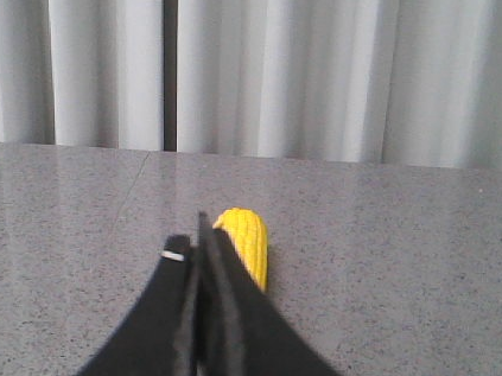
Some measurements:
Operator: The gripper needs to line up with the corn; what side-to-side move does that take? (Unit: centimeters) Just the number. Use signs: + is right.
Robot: 4
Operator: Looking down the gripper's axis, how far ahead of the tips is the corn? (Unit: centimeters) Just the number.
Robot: 36
